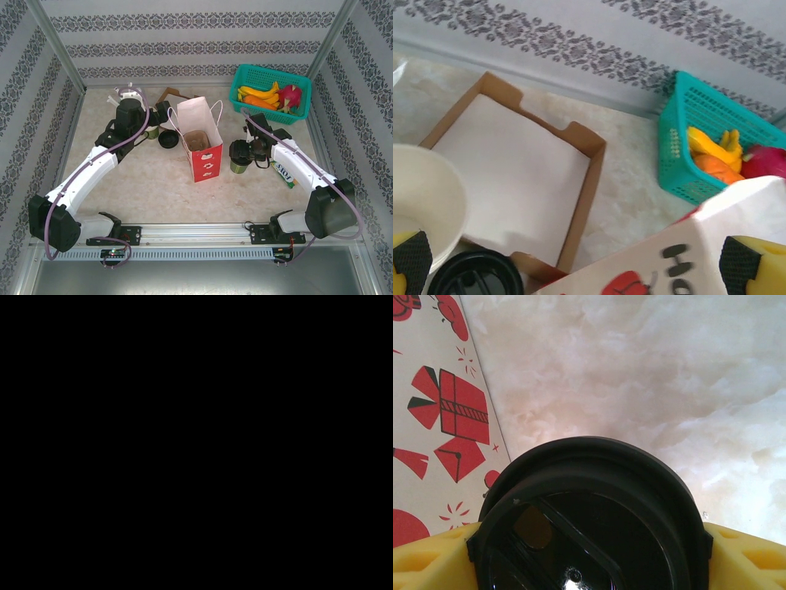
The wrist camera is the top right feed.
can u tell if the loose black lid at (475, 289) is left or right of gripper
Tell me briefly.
Going by the photo, left.

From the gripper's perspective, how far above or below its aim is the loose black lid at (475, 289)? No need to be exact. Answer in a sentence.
Move 19 cm down.

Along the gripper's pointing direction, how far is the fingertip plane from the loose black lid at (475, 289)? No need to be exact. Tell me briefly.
Around 13 cm to go.

